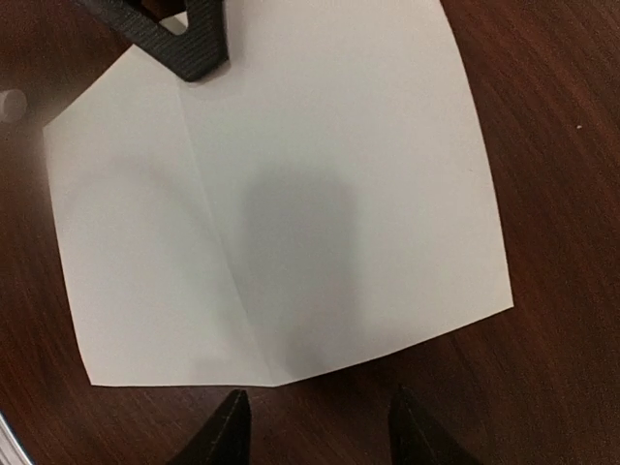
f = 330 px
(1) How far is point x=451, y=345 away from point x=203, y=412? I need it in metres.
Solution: 0.112
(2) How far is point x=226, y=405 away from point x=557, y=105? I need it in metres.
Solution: 0.183
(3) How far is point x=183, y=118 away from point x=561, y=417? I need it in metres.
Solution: 0.234
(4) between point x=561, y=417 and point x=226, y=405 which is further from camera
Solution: point x=561, y=417
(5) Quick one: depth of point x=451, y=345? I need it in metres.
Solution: 0.122
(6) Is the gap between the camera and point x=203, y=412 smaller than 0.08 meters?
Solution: nope
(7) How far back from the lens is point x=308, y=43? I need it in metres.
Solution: 0.128
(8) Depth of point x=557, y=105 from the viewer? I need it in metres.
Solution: 0.120
